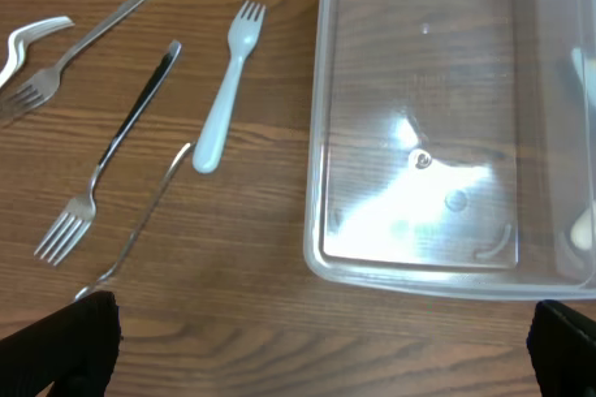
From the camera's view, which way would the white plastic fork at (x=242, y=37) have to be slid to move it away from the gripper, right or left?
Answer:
left
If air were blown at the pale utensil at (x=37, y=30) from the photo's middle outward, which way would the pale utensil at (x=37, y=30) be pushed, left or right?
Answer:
left
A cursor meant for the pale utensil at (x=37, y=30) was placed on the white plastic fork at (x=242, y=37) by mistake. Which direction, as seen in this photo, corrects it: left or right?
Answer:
left
